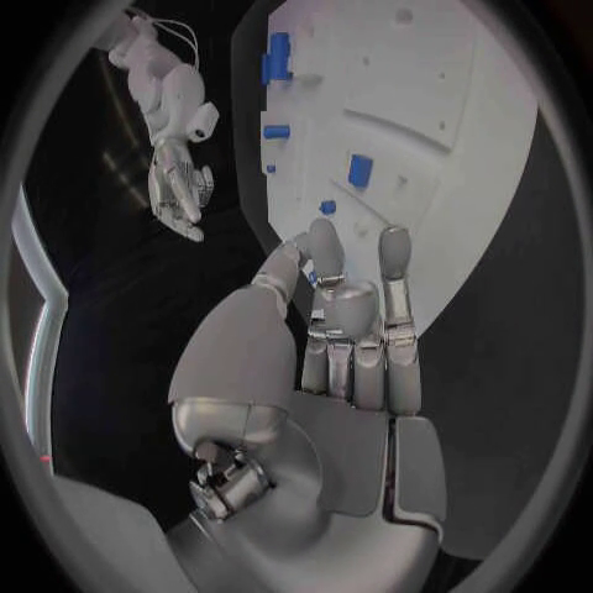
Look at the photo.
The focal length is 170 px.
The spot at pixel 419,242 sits 12 cm from the camera.
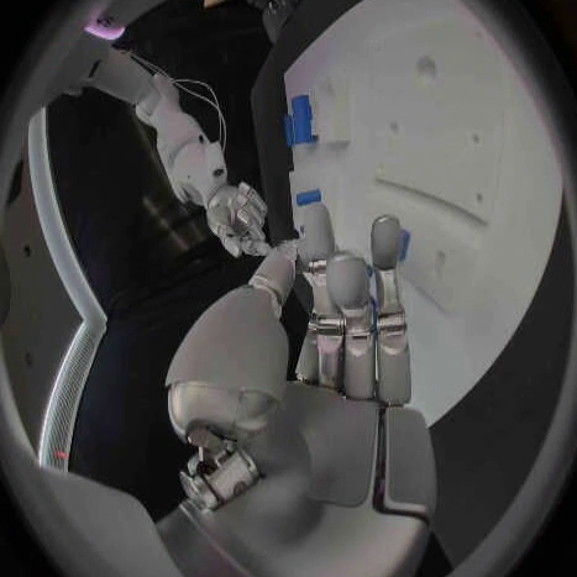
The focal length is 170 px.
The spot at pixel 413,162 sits 9 cm from the camera.
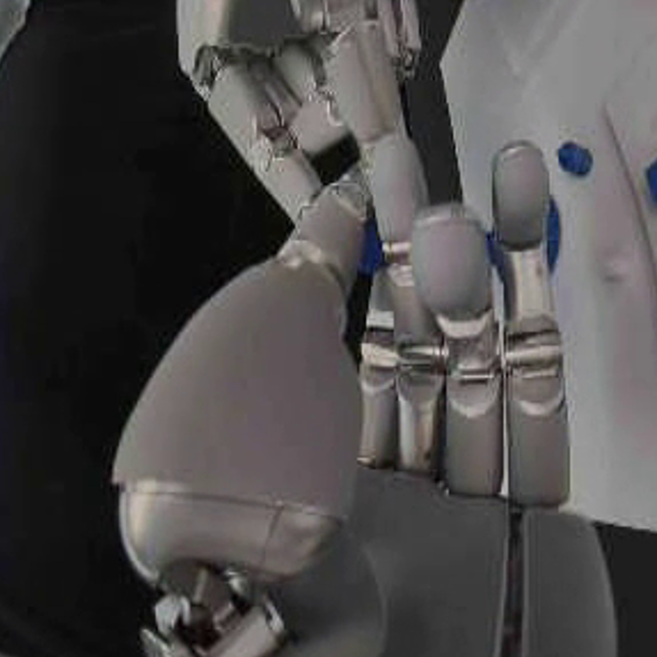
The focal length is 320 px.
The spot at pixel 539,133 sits 15 cm from the camera.
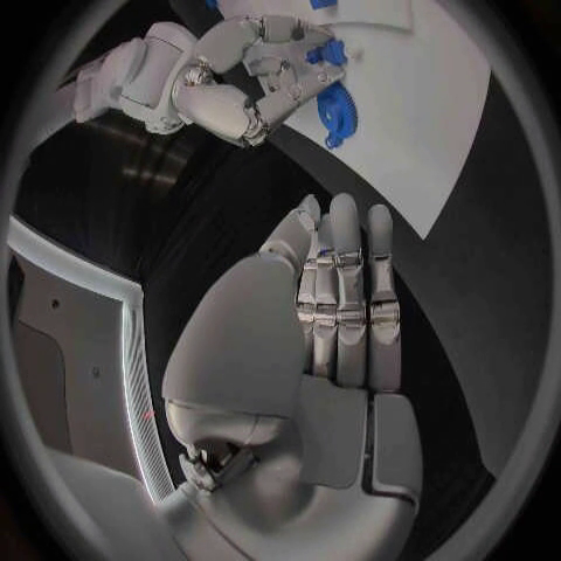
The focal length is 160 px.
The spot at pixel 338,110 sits 13 cm from the camera.
